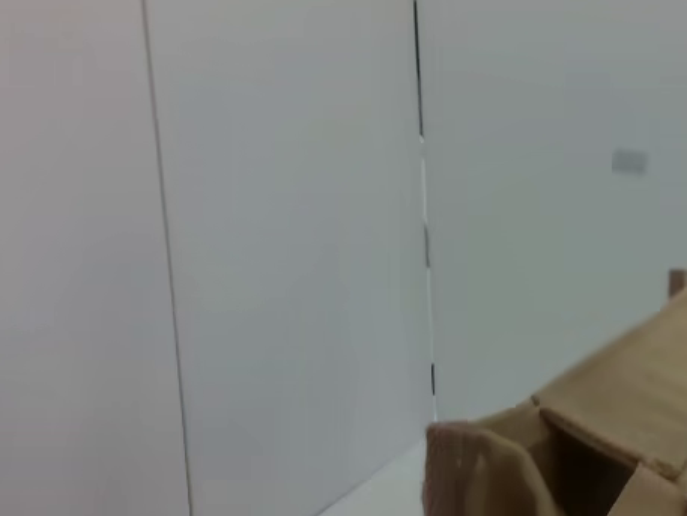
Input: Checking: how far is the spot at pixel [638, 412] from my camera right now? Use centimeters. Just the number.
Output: 26.1
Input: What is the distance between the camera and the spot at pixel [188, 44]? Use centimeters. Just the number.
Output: 59.5
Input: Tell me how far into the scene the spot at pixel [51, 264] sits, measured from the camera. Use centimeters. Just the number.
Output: 48.8
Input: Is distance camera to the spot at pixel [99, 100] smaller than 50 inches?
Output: Yep.
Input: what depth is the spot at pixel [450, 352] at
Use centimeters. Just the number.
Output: 93.6
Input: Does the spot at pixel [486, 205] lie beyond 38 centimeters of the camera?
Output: Yep.
